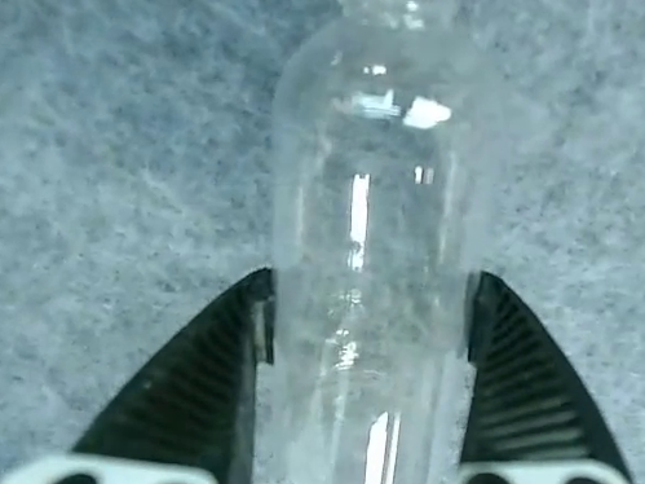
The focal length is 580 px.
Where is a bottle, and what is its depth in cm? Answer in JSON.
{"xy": [375, 122], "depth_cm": 11.5}
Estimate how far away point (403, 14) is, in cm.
10.8
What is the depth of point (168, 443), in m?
0.08
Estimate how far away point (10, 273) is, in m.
0.15
